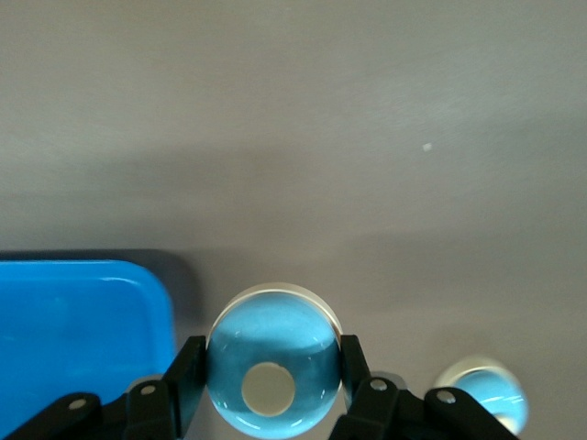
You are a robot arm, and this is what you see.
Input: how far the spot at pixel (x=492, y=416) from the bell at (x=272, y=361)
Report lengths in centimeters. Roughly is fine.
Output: Approx. 7 cm
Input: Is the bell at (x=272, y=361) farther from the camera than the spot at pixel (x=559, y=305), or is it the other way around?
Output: The spot at pixel (x=559, y=305)
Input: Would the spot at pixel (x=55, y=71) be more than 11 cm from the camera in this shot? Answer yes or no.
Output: Yes
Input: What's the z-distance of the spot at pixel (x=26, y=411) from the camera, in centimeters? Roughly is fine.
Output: Approx. 30 cm
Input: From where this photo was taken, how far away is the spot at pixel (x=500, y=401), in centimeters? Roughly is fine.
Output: Approx. 27 cm
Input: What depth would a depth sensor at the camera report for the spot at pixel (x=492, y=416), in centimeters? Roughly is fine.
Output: Approx. 10 cm
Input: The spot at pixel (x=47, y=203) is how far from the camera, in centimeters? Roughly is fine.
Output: Approx. 27 cm
